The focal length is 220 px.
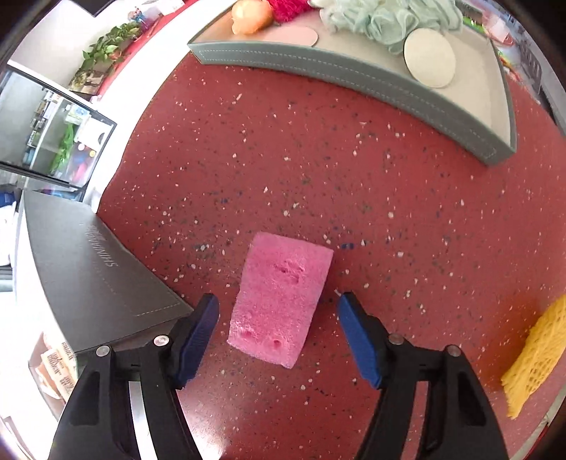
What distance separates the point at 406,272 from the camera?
125 mm

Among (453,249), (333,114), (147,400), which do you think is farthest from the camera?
(333,114)

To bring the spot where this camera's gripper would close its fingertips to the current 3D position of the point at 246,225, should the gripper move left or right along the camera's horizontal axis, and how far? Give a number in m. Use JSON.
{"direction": "left", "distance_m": 0.023}

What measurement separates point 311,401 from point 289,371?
0.106 ft

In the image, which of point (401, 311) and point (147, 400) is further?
point (401, 311)

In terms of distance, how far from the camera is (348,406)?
0.405ft

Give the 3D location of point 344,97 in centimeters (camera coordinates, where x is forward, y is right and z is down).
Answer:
(14.3, 5.4, -11.7)

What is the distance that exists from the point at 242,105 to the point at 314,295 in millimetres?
163

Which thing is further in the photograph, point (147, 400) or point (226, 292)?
point (226, 292)

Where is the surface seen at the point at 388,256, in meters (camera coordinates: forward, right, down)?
(0.129, 0.072, 0.010)

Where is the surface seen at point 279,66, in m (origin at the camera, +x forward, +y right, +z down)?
(0.148, 0.001, -0.156)

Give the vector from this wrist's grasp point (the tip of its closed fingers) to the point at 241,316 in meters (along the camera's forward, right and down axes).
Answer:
(-0.004, -0.023, 0.009)

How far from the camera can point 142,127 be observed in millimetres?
191

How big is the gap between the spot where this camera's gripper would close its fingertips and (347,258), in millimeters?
51

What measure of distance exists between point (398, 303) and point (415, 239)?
44 mm

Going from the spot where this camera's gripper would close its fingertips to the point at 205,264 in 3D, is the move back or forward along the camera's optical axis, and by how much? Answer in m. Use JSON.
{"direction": "forward", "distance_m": 0.027}

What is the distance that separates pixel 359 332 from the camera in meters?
0.08

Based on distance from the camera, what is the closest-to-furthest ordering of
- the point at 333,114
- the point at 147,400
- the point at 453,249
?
the point at 147,400 < the point at 453,249 < the point at 333,114

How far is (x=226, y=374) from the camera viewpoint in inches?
5.75

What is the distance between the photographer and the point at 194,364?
0.07m

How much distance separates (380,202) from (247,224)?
0.304 feet

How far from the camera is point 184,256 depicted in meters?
0.16

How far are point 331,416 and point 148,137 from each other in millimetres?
315

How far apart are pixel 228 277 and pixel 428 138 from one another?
0.19 meters

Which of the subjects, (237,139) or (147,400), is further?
(237,139)

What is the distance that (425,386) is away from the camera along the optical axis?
0.11 metres

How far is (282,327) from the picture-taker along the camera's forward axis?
12.0 centimetres
